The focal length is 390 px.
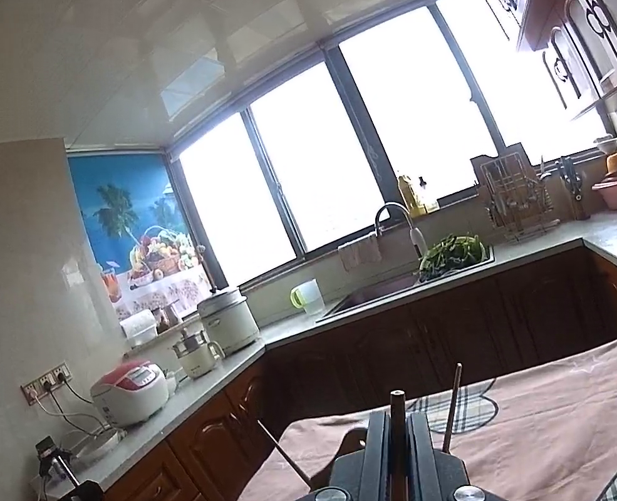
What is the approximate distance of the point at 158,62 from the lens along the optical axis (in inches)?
66.94

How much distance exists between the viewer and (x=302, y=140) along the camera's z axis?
93.69 inches

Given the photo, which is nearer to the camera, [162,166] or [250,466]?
[250,466]

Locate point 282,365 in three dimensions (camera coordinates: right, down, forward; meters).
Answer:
(-0.132, 0.524, 1.736)

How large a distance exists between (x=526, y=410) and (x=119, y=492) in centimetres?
110.7

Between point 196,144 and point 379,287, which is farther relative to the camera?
point 196,144

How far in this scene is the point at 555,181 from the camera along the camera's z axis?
1.464 metres

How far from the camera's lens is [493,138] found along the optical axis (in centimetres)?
186.9

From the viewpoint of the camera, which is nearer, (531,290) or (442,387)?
(531,290)

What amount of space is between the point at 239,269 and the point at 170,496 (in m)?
1.794

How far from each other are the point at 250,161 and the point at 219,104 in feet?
1.620

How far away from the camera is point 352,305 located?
1.816 m

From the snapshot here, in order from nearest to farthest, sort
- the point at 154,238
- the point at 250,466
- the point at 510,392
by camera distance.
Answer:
1. the point at 510,392
2. the point at 250,466
3. the point at 154,238

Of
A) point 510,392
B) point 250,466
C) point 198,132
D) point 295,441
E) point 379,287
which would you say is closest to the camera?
point 510,392

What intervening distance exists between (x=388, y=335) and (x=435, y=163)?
3.503 feet

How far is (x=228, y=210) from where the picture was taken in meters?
2.673

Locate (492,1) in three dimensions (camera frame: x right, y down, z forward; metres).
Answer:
(0.795, -1.298, 1.473)

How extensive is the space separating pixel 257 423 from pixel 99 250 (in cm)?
130.5

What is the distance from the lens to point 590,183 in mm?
1423

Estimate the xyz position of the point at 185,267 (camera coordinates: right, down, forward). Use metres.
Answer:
(-0.841, 0.085, 2.531)

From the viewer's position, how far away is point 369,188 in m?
2.237

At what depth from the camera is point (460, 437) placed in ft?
1.612

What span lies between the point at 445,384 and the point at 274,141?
1.808m
